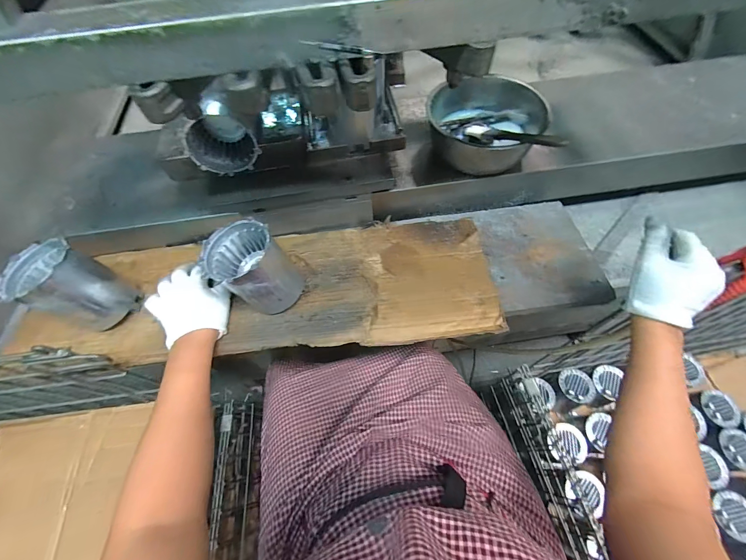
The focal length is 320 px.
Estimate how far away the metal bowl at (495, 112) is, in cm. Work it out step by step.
Edges: (427, 120), (551, 120)
Real span ≈ 21.1 cm
Apparent span = 551 - 427 = 124 px
Depth = focal length * real span / apparent span = 320 * 21.1 / 124 = 54.5 cm
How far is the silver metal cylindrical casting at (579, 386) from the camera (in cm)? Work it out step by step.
Edges: (559, 386), (595, 386)
Real span ≈ 9.2 cm
Apparent span = 595 - 559 = 36 px
Depth = focal length * real span / apparent span = 320 * 9.2 / 36 = 81.8 cm
